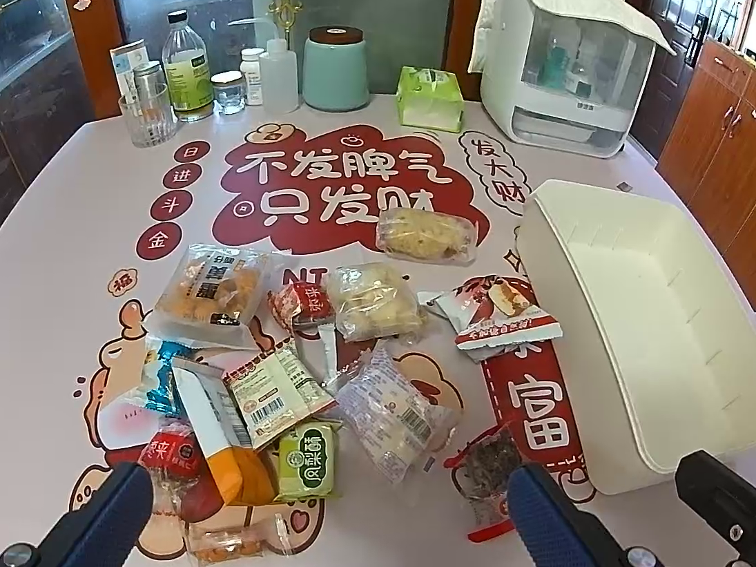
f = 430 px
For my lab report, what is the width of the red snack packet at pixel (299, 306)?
Around 2.0 inches
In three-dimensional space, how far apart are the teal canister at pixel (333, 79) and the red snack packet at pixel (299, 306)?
Around 17.5 inches
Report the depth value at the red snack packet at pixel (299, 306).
Around 13.9 inches
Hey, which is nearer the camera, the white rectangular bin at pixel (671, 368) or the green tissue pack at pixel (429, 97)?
The white rectangular bin
